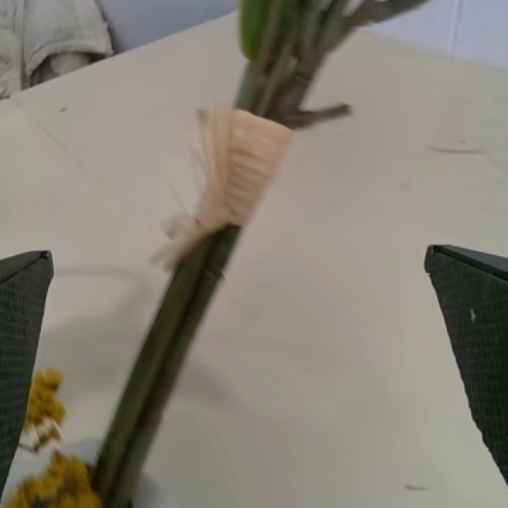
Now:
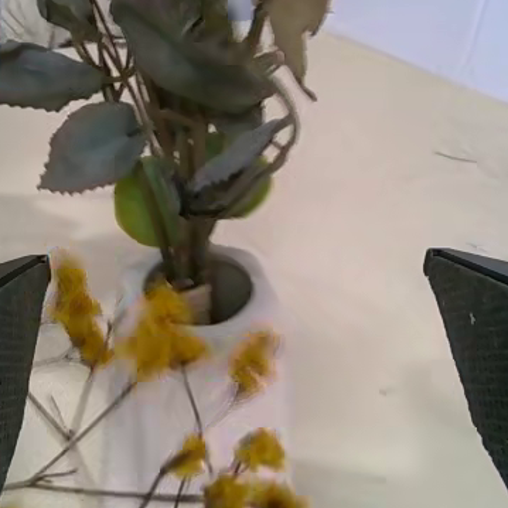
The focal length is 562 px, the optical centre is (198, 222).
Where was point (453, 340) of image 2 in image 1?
on the gripper
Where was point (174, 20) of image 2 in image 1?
moved
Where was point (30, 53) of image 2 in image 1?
moved
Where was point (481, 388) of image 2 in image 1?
on the gripper
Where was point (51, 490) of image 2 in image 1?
out of view
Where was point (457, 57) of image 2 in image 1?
[444, 28]
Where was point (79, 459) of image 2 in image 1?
out of view
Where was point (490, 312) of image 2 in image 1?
on the gripper
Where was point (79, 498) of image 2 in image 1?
out of view
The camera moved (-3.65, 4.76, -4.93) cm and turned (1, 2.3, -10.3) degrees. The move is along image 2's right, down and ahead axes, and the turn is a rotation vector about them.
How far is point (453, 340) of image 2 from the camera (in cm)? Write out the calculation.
In image 1: it moves with the camera, so can't triangulate
Depth by eye ≈ 9.4 cm
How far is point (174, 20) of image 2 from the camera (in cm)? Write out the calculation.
In image 1: it moved, so can't triangulate
Depth by eye ≈ 12.0 cm
